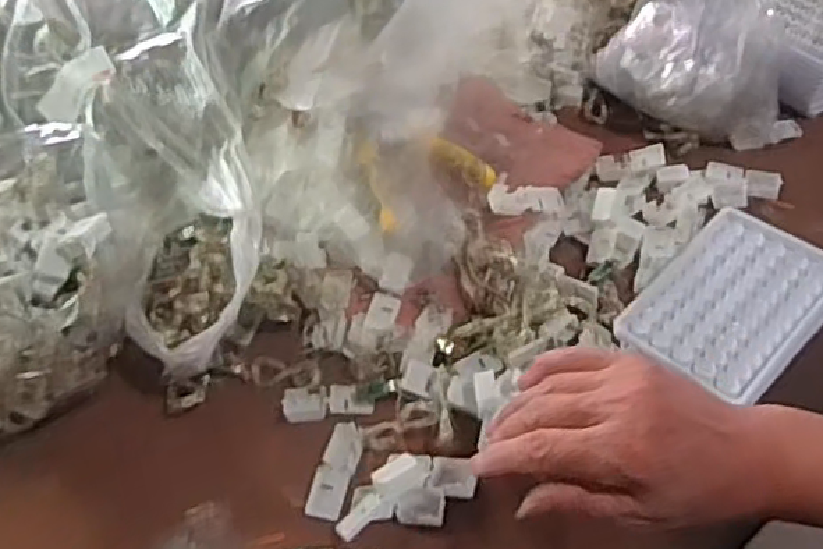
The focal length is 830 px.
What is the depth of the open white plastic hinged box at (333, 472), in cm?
48.5
